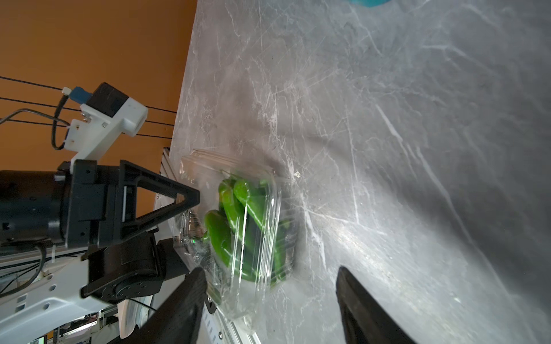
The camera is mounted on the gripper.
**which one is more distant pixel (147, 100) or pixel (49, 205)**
Pixel (147, 100) sits farther back.

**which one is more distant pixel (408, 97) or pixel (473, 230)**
Pixel (408, 97) sits farther back.

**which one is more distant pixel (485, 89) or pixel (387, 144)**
Pixel (387, 144) sits farther back.

